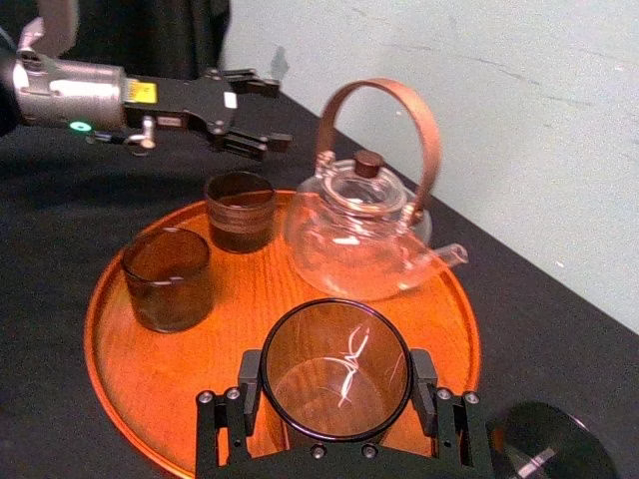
I want to know how far the tray at <119, 348> is from the camera. Answer in millimeters. 303 millimetres
What is the depth value of the spot at pixel <294, 149> (millimeters)? 624 millimetres
Is it more than 250 millimetres from the camera to the spot at pixel <615, 357>? (Y/N) Y
Checking: how far is the spot at pixel <333, 76> from my camera right now (millimeters)? 688 millimetres
From this vantage point, how far off is the spot at pixel <121, 97> (millimeters)? 339 millimetres
Which of the spot at pixel <113, 270> and the spot at pixel <294, 399> is at the front, depth-wise? The spot at pixel <294, 399>
